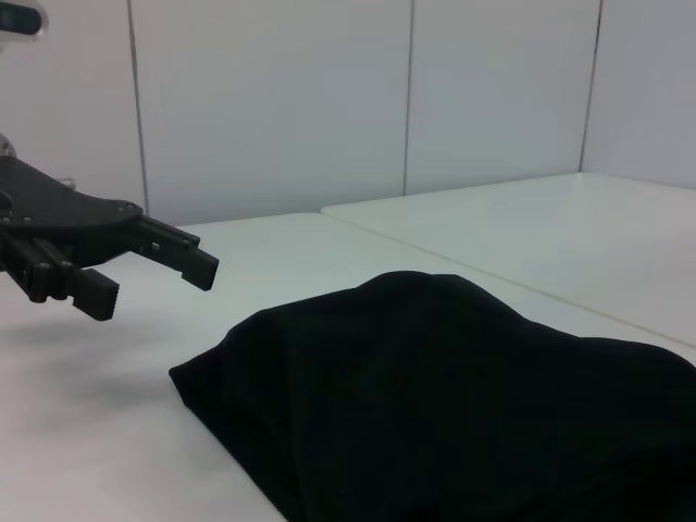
Let me know the depth of the surface at (163, 189). Answer: 876 mm.
Taking depth into account, what's the distance between the surface at (138, 64) and the surface at (163, 189)? Answer: 159 mm.
Give the 3D distance separating the surface at (14, 340) and the surface at (510, 159). Answer: 888 mm.
Is the surface at (324, 66) at less than 1600 mm from the camera? True or false? Answer: True.
